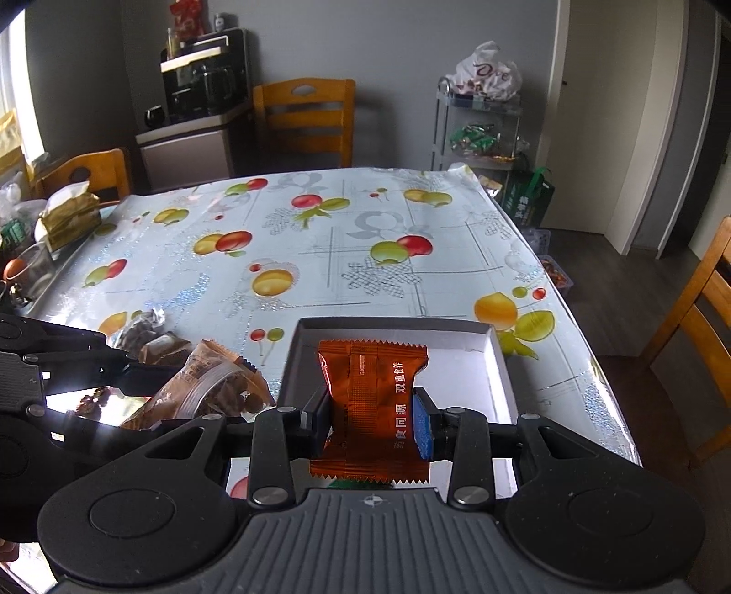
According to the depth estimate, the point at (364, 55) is 1.136 m from the camera.
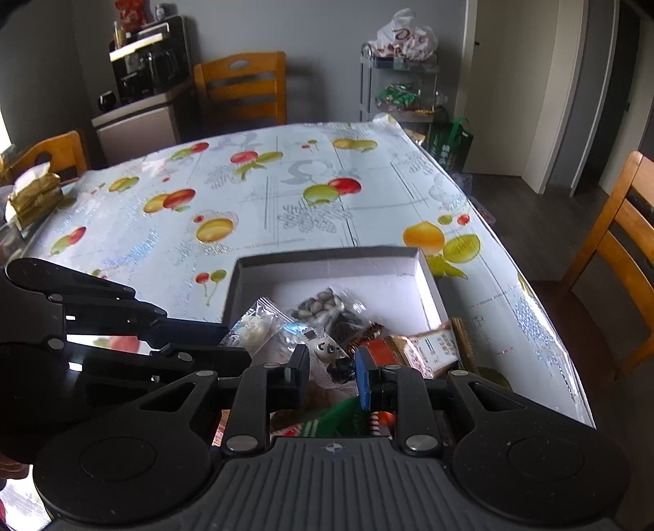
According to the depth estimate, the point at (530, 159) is 1.881 m from the camera.
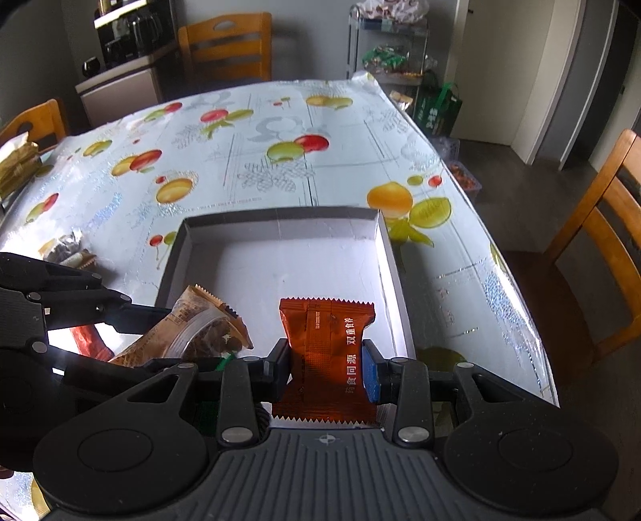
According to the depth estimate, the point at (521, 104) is 1.591 m from the camera.
